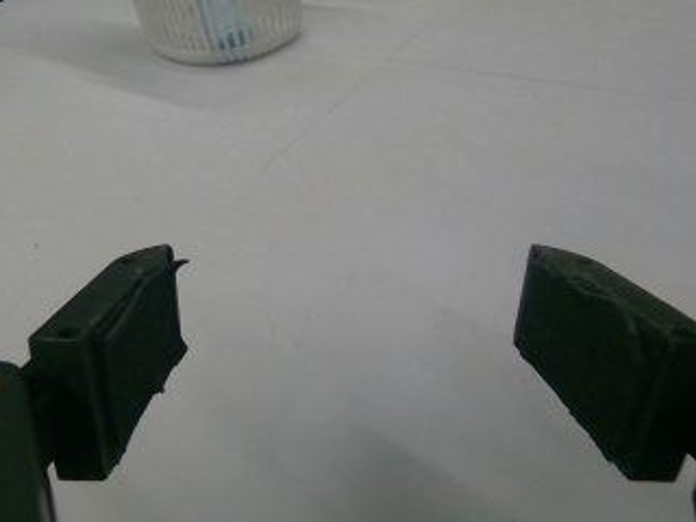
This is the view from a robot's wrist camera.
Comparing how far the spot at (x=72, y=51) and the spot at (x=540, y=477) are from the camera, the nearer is the spot at (x=540, y=477).
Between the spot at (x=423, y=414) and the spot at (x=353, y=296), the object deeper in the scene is the spot at (x=353, y=296).
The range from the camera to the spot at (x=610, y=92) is 10.0 inches.
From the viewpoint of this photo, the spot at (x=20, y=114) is 11.9 inches away.
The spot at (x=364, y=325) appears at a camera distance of 6.5 inches.
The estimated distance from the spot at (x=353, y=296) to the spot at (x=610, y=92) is 7.3 inches.
